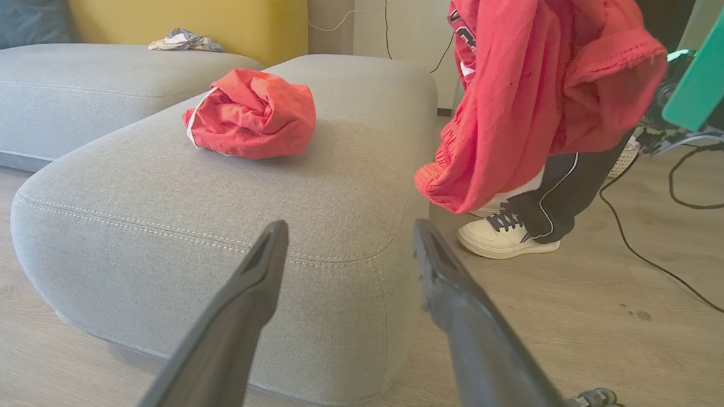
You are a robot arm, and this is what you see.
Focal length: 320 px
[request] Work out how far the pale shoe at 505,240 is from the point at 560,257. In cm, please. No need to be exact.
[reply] 18
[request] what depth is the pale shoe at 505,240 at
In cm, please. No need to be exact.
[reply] 83
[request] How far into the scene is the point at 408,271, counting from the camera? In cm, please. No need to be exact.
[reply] 38
